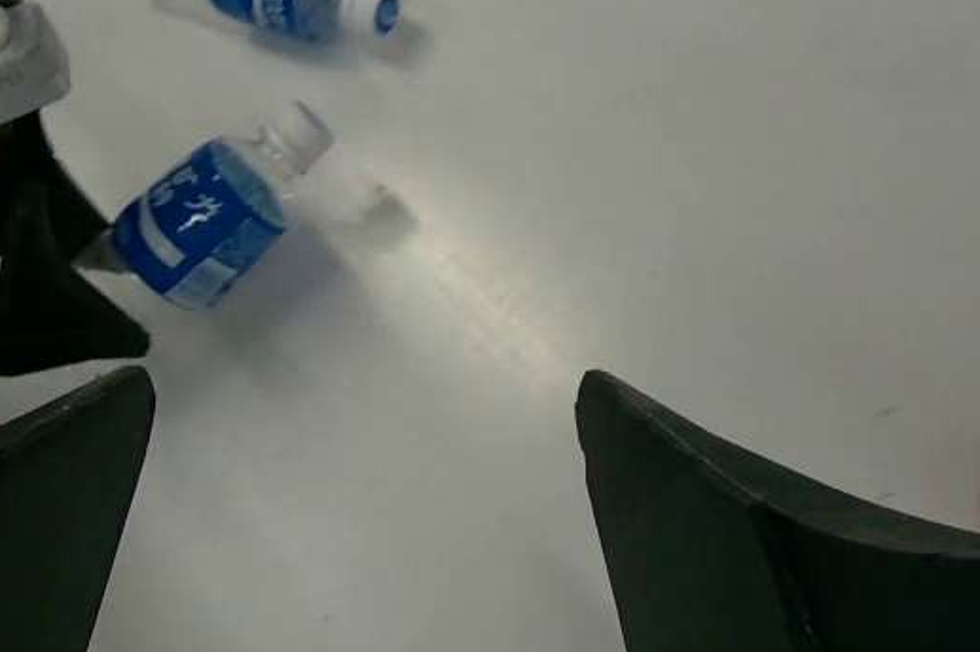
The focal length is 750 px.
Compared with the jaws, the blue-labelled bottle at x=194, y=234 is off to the left.
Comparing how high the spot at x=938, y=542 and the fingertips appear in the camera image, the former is lower.
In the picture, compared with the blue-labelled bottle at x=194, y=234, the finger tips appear lower.
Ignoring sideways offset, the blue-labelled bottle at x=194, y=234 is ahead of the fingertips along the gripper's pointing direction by 6.8in.
